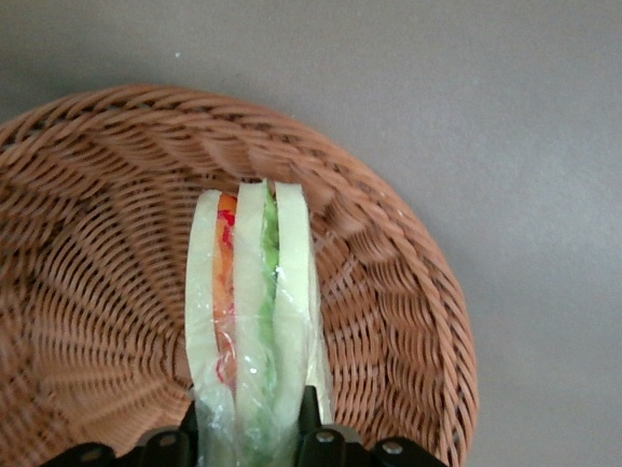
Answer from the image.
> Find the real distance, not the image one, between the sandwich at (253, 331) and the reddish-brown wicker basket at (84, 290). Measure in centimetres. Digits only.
15.5
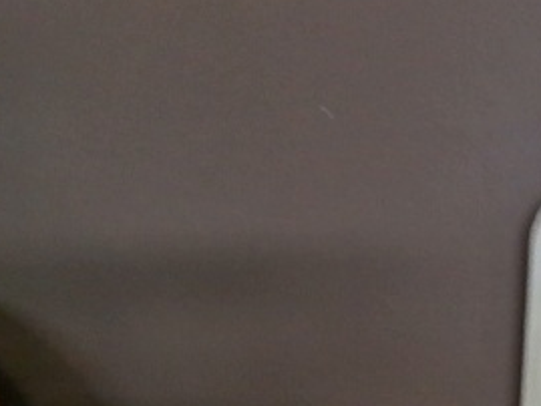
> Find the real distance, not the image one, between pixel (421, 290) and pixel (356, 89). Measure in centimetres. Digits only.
11.3
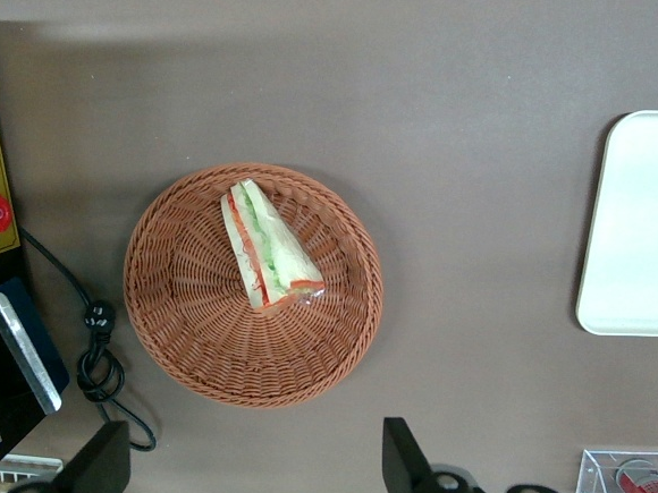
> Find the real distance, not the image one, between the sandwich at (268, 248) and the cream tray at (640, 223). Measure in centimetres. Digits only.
43.0
